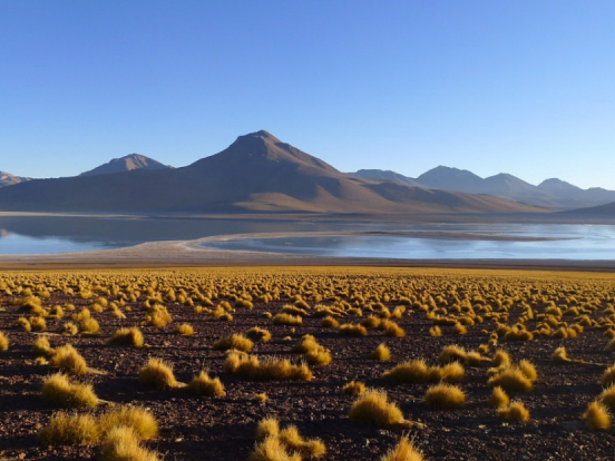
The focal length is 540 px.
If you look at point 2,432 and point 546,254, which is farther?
point 546,254

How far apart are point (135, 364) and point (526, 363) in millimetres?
6177

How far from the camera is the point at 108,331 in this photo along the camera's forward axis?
38.4 feet

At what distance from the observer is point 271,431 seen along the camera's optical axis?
521 centimetres

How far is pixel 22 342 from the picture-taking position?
9.62 meters

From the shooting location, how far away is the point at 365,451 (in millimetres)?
5224

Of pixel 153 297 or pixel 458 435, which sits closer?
pixel 458 435

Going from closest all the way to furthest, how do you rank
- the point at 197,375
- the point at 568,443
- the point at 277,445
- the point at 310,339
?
the point at 277,445, the point at 568,443, the point at 197,375, the point at 310,339

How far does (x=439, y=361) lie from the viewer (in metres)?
9.57

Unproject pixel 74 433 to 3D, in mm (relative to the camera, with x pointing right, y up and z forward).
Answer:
(-2155, -1878, 4903)

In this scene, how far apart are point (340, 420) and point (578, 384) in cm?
420

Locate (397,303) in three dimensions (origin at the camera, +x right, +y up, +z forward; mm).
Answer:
(3251, -2661, 19685)

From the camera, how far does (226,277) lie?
2923 centimetres

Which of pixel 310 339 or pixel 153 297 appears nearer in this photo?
pixel 310 339

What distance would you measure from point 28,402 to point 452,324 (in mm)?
11227

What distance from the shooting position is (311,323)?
47.6 ft

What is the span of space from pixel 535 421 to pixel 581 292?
19.8 meters

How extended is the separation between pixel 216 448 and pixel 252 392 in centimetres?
203

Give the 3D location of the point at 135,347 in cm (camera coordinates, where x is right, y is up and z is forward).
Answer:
(-315, -216, 976)

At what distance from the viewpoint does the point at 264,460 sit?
457 cm

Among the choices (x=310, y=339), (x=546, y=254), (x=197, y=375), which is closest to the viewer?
(x=197, y=375)

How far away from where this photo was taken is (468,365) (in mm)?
9398

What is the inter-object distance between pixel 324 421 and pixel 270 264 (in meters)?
40.1
